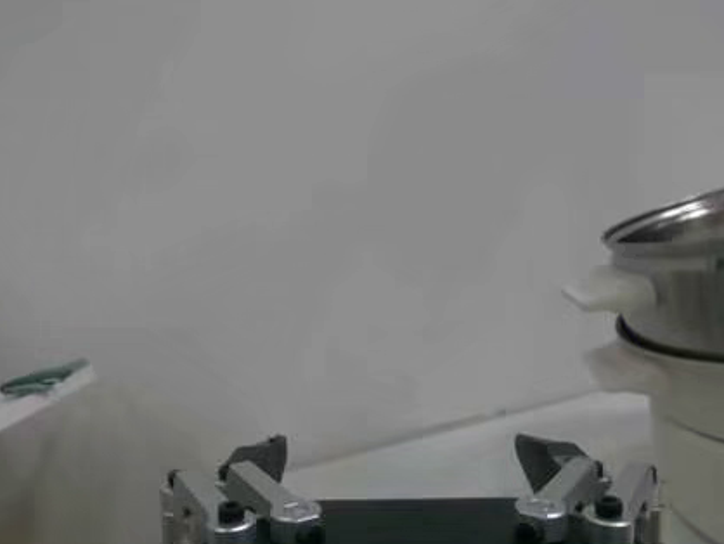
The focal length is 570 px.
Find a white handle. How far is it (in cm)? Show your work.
Pixel: (615, 291)
Opposite edges: (563, 290), (653, 290)
Apparent span = 653 - 563 = 90 px
Real span ~ 6.1 cm
Depth = focal length * real span / apparent span = 570 * 6.1 / 90 = 38.6 cm
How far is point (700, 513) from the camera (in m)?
0.386
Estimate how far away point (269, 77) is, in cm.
66.7
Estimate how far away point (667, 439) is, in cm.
40.6
